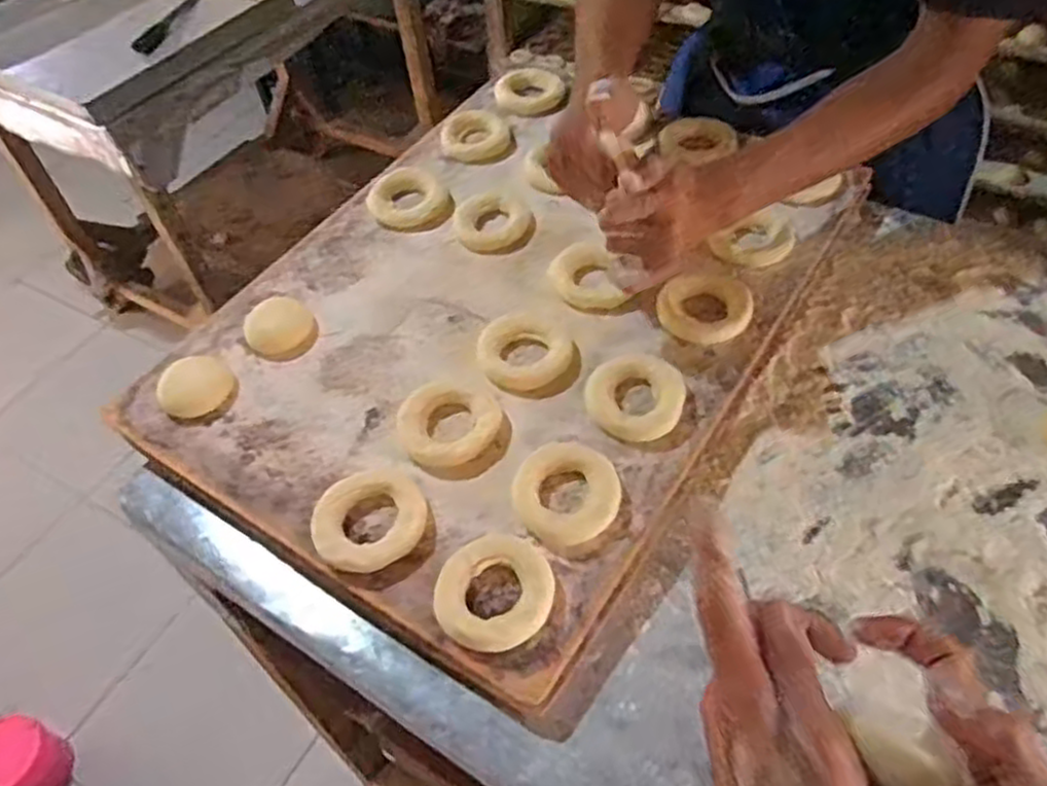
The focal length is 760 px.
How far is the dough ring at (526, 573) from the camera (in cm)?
48.9
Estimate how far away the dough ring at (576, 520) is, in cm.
52.7
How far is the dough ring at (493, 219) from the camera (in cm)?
71.8
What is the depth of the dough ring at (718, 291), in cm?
62.5
